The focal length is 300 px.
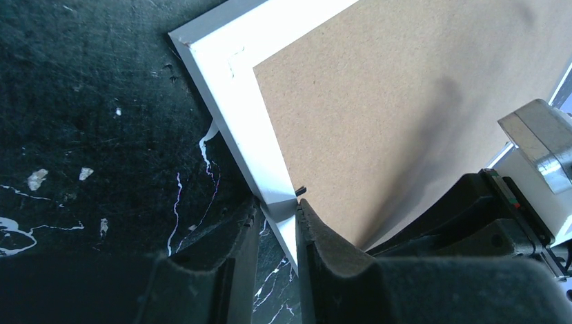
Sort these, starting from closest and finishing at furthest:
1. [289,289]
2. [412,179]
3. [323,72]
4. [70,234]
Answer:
[70,234]
[323,72]
[289,289]
[412,179]

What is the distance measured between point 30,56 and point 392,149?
19.1cm

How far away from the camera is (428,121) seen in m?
0.217

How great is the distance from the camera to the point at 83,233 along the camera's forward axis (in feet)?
0.330

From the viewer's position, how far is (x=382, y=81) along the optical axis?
0.519 feet

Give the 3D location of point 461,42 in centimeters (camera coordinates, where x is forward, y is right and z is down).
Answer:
(18.6, 10.9, -7.4)

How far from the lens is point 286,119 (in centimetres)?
12.9

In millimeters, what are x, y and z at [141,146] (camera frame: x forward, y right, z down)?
(98, -48, -5)

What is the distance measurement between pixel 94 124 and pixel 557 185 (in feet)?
0.697

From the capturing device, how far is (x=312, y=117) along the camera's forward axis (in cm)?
13.9

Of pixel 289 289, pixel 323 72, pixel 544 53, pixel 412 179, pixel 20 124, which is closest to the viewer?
pixel 20 124

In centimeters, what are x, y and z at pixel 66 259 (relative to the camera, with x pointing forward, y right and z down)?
(3.3, -2.5, 1.1)

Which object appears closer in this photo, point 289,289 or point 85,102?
point 85,102

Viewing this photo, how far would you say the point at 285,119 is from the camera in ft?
0.422

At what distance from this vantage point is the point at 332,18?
0.116m

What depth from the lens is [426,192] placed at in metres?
0.301

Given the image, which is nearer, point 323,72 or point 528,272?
point 528,272

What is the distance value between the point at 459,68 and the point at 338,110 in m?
0.112

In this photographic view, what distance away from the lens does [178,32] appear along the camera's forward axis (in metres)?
0.084

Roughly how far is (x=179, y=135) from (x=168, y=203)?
0.030m

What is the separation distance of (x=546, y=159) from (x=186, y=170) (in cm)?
17.5

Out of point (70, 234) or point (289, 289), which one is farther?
point (289, 289)
